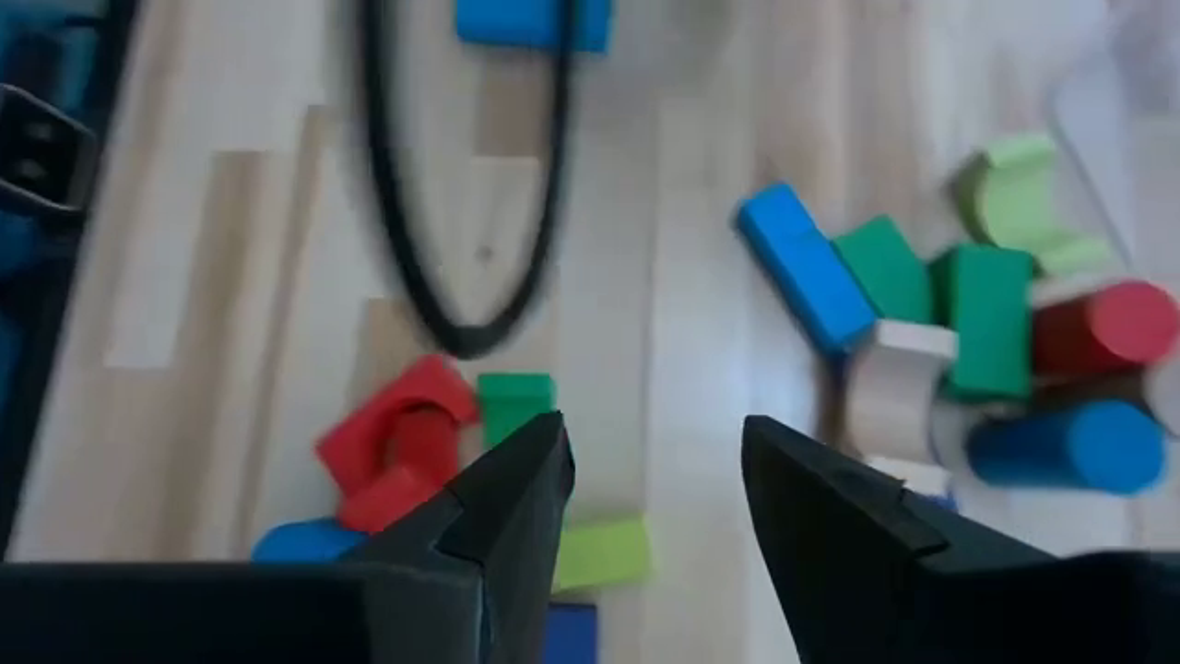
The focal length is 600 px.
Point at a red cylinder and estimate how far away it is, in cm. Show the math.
Pixel: (1103, 332)
Endpoints: (1097, 291), (1112, 369)
Size in pixels = √((1112 - 1097)² + (369 - 291)²) = 79 px
Physical size ≈ 2.7 cm
Depth = focal length · physical size / size in pixels = 600 · 2.7 / 79 = 20.5 cm
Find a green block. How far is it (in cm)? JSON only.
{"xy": [882, 260], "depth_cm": 25.6}
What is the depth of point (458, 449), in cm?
25.5
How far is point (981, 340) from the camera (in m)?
0.232
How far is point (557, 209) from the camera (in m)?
0.282
